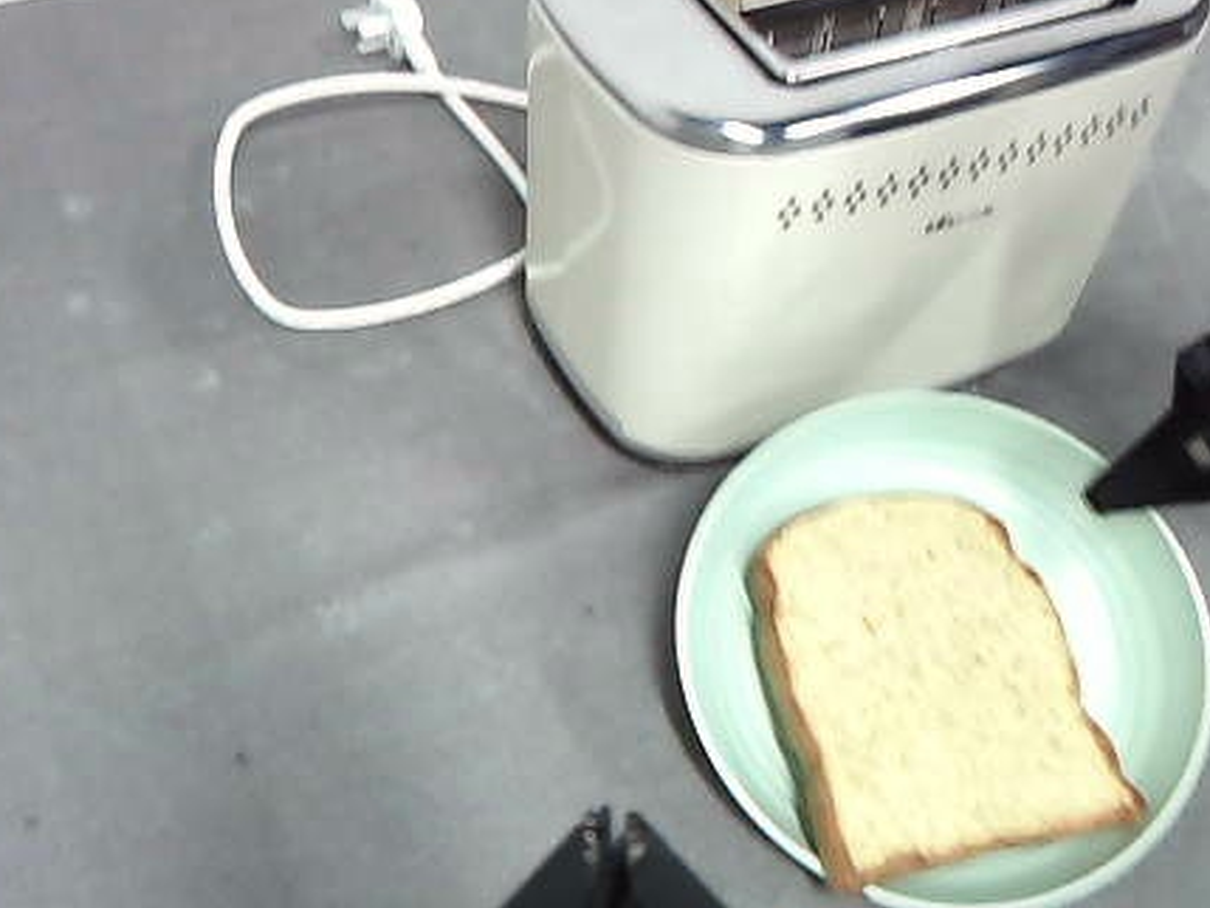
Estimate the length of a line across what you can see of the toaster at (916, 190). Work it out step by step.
True size ≈ 24.6 cm
Edge pixels: (528, 190), (1132, 190)
Size in the image = 1132 − 528 = 604 px
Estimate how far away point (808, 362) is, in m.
0.52
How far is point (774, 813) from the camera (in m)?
0.45
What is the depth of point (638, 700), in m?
0.50
